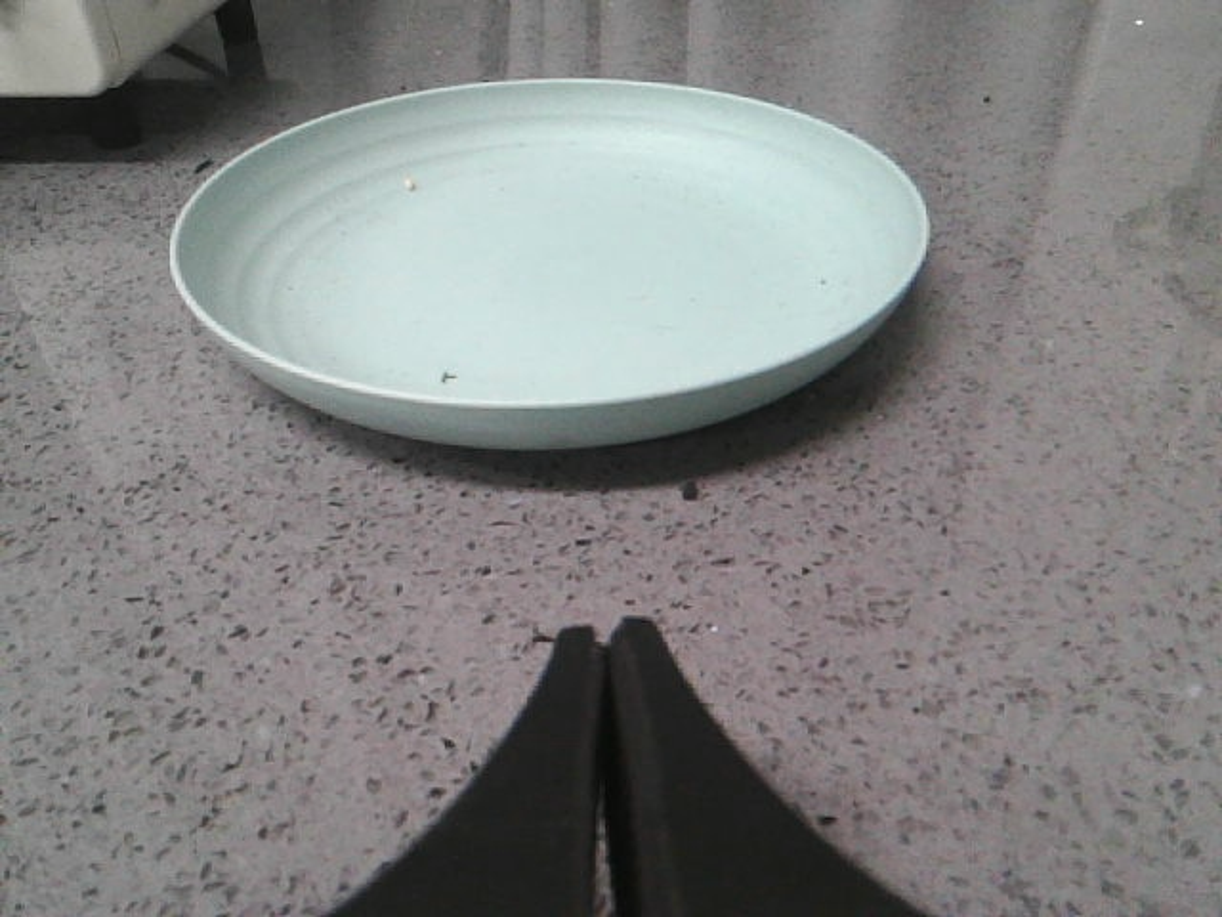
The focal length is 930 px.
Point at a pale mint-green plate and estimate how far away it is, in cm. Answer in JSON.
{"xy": [545, 251], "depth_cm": 28.6}
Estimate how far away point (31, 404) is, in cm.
23.2
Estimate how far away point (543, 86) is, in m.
0.34
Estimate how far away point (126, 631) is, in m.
0.17
